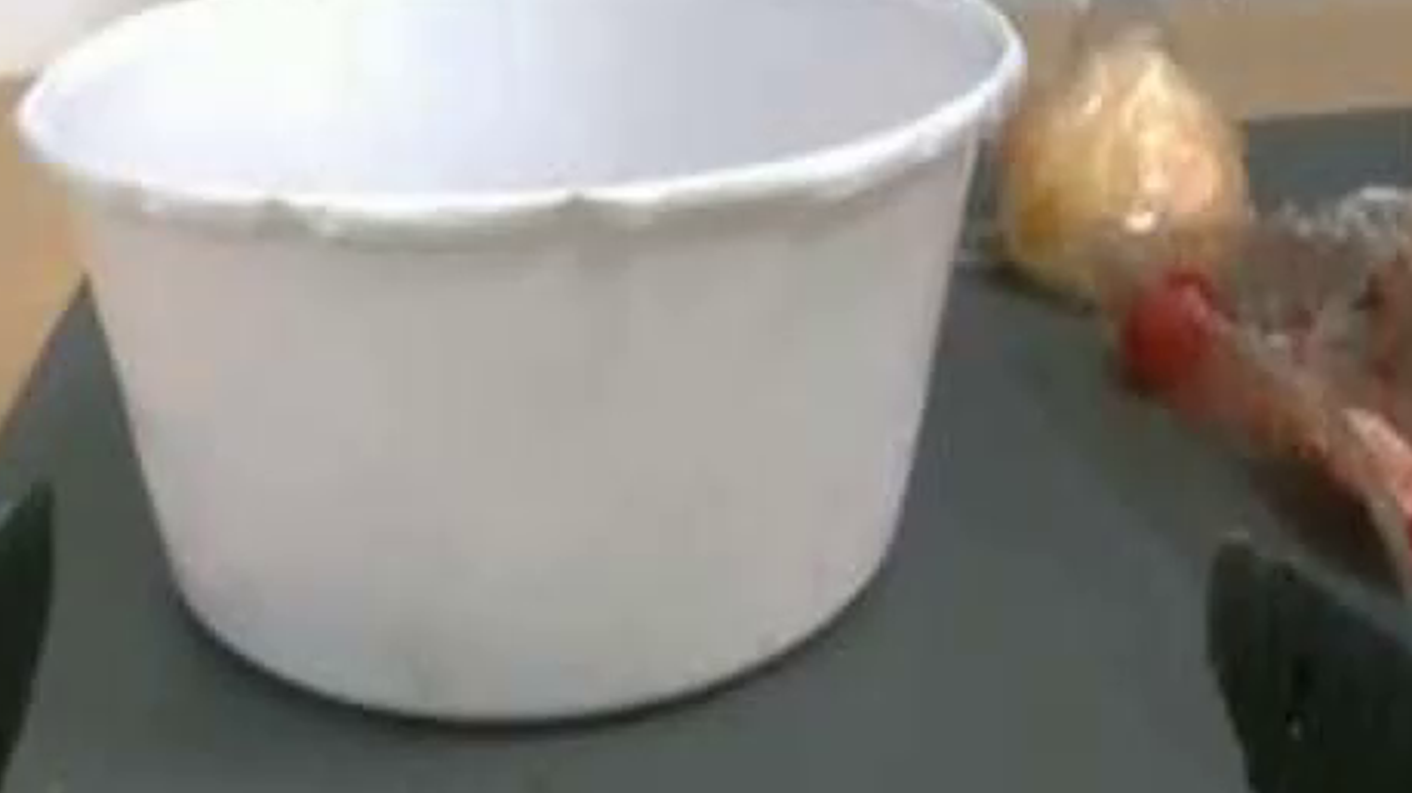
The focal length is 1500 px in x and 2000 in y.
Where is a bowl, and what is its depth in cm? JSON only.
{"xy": [527, 321], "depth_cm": 27.5}
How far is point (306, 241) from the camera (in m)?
0.273
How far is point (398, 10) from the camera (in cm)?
45.6
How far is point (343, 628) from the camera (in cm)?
31.9
